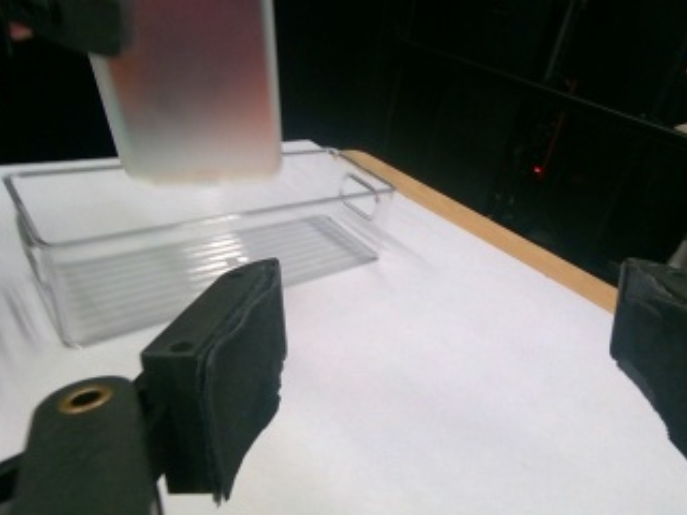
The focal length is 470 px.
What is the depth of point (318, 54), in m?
1.22
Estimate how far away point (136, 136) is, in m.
0.20
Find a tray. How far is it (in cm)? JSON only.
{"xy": [200, 252], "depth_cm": 38.7}
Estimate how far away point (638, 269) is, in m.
0.09
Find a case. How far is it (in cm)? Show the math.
Pixel: (194, 91)
Edges: (99, 91), (278, 91)
Span in the image = 278 - 99 = 179 px
Real span: about 7.2 cm
Depth = focal length * real span / span in the image = 470 * 7.2 / 179 = 18.9 cm
